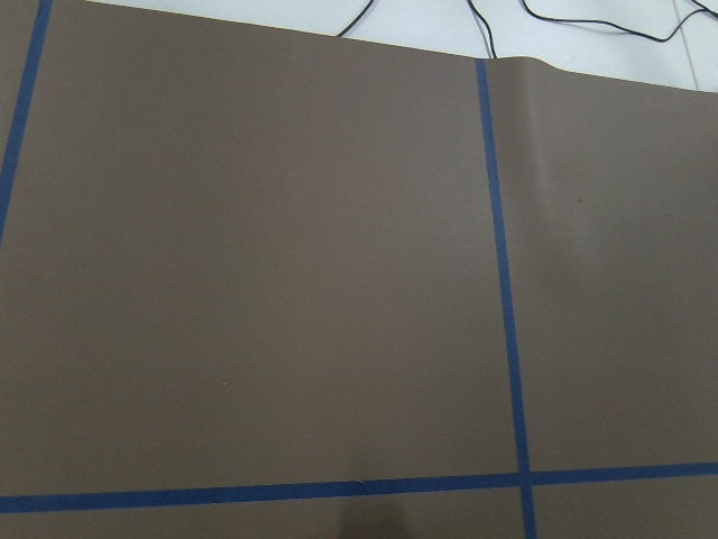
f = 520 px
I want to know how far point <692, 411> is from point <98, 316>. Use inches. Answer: Approximately 19.8 in.
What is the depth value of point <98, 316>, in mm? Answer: Approximately 374 mm.
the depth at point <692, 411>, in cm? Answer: Approximately 46.4 cm.
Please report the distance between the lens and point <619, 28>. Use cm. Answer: Approximately 75.7 cm.
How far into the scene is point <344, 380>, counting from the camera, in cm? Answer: Approximately 40.2 cm.
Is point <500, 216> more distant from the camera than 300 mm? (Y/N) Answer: Y.
